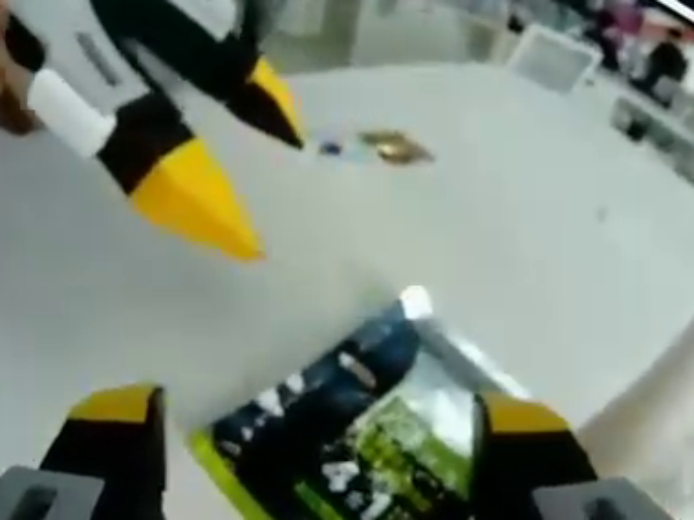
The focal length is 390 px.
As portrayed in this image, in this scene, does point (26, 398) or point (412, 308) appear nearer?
point (26, 398)

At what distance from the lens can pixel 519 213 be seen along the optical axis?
36.1 cm

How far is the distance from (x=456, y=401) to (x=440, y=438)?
0.084 feet

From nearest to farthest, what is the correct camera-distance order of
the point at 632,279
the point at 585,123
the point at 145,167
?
the point at 145,167, the point at 632,279, the point at 585,123

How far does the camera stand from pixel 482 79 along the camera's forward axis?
747 millimetres

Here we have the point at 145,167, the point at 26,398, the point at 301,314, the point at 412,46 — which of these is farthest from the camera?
the point at 412,46

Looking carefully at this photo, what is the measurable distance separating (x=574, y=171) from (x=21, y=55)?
600mm

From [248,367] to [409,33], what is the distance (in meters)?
2.75

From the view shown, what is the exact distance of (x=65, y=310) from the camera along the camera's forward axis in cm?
18.3

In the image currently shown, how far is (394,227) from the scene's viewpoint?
0.30m

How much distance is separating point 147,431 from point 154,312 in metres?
0.14

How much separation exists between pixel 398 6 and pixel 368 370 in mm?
2796

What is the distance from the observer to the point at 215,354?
0.19 metres

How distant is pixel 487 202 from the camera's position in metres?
0.36

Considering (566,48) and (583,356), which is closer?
(583,356)

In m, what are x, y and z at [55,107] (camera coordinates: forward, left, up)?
(0.076, 0.078, 0.039)

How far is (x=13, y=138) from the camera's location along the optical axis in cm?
28.4

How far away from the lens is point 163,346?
188 millimetres

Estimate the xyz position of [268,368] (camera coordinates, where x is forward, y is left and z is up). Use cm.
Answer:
(19.6, 4.0, -5.8)

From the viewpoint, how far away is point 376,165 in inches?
14.40

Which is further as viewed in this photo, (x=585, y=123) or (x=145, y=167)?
(x=585, y=123)

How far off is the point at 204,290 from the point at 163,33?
14.6 centimetres

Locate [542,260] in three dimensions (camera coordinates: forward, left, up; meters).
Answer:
(0.312, -0.173, -0.005)
